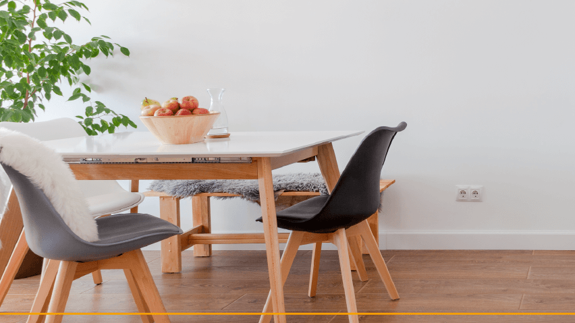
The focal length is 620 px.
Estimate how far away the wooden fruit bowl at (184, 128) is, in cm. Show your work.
Edge pixels: (139, 118), (219, 114)
Physical span: about 27.8 cm
Span in the image = sqrt((219 - 139)^2 + (118 - 114)^2) = 80 px
Distance from the camera = focal length * physical span / span in the image = 620 * 27.8 / 80 = 215.4 cm
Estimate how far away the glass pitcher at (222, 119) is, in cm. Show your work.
Edge pixels: (218, 88), (218, 137)
Physical span: about 18.9 cm
Span in the image = 137 - 88 = 49 px
Distance from the camera = focal length * physical span / span in the image = 620 * 18.9 / 49 = 239.1 cm
